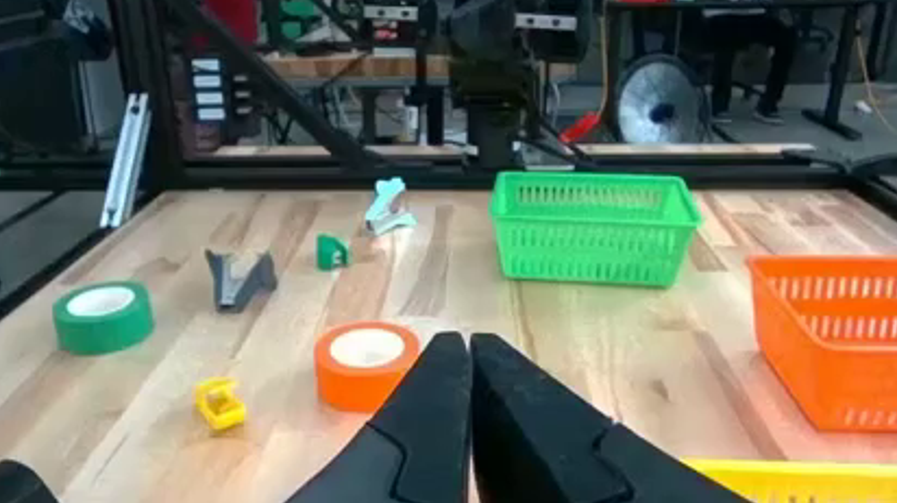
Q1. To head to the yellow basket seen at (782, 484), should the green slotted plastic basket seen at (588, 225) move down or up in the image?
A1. down

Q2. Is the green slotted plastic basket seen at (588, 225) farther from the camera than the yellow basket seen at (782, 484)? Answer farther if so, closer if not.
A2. farther

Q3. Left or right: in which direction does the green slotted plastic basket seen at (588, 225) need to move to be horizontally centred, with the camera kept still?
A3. left

